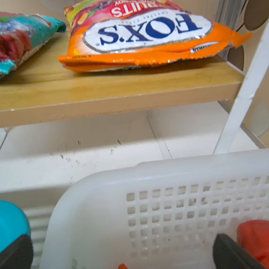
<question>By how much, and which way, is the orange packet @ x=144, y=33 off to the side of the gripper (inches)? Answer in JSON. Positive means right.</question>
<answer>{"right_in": 0.7}</answer>
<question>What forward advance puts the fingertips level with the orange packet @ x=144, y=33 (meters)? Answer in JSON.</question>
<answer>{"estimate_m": 0.092}</answer>
